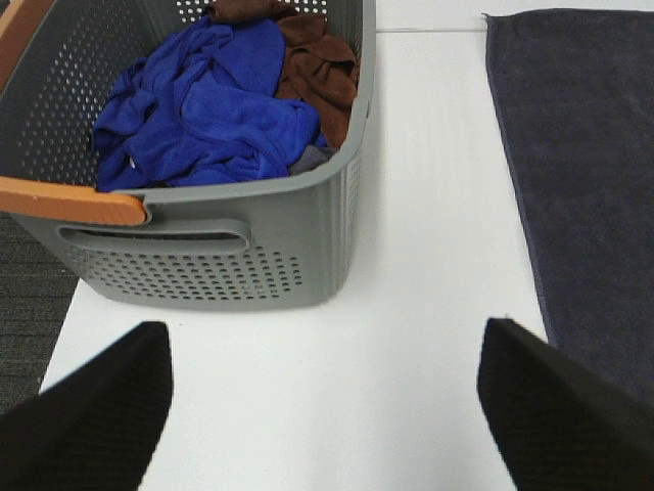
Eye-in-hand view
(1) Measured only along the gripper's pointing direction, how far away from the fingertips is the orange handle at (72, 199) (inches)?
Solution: That'd be 6.4 inches.
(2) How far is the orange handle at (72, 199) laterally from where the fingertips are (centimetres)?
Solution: About 13.4 centimetres left, I think.
